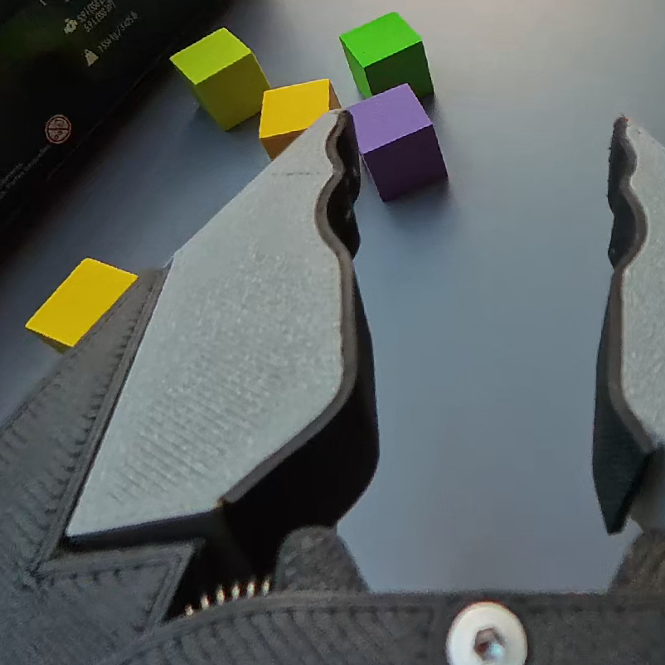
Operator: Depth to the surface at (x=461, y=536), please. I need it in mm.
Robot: 173mm
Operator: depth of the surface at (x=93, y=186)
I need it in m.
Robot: 0.28m
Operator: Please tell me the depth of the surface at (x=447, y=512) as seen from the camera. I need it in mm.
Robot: 177mm
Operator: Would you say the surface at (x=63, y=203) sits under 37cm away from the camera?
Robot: yes
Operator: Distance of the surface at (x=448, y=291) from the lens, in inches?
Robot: 8in
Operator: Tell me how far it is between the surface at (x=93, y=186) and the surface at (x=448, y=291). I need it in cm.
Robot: 15cm
